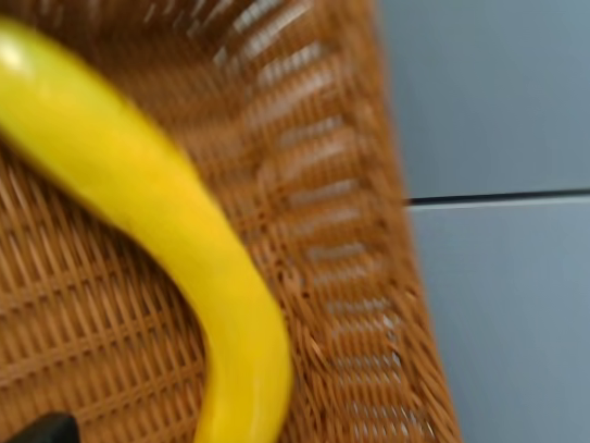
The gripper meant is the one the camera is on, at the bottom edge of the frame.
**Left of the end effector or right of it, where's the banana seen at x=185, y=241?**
Left.

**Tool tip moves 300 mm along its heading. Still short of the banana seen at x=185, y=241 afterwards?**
Nope.

